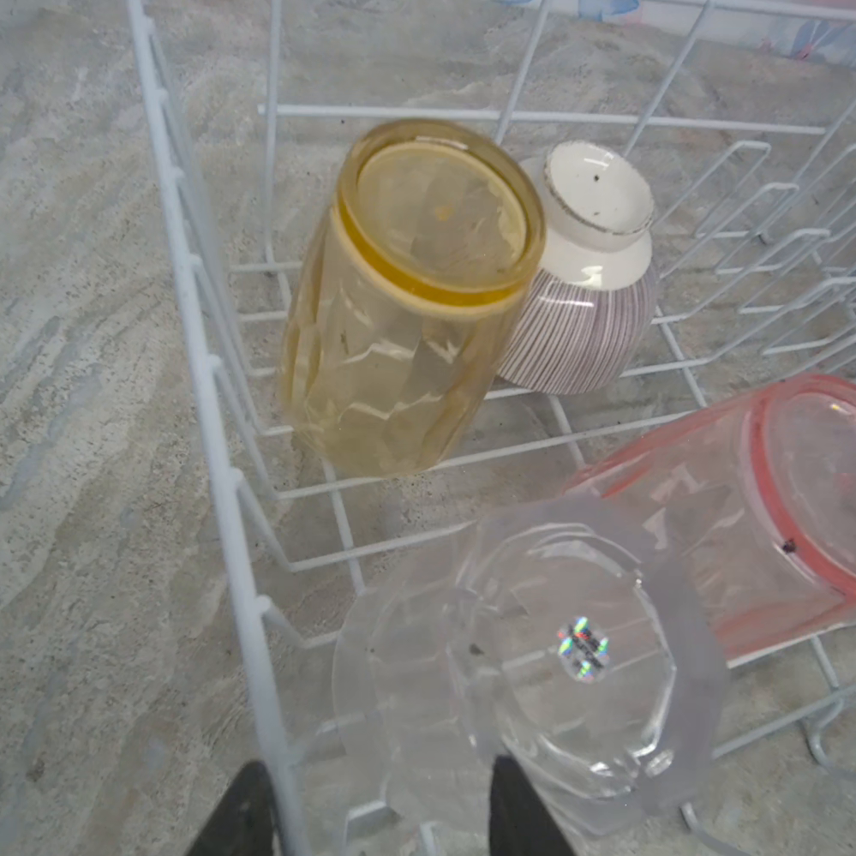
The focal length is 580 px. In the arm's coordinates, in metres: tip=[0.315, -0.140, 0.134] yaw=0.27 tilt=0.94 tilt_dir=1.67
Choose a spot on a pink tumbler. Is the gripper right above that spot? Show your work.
Pink tumbler: pixel (785, 486)
Going straight down, the gripper lands at: (294, 778)
Gap right in the picture: about 0.114 m
Gap up in the picture: about 0.065 m
Picture right, in the arm's axes = (cos(yaw), sin(yaw)) = (cos(0.27), sin(0.27)) = (0.964, 0.267)
Picture up, in the arm's axes = (-sin(yaw), cos(yaw)) = (-0.267, 0.964)
Move = gap right * picture right + gap up * picture up = 0.114 * (0.964, 0.267) + 0.065 * (-0.267, 0.964) = (0.093, 0.093) m
New position = tip + move = (0.315, -0.140) + (0.093, 0.093) = (0.408, -0.047) m
Distance to move = sqrt(0.093^2 + 0.093^2) = 0.132 m
Lined up (within 0.02 m)? 0.132 >= 0.02, so no
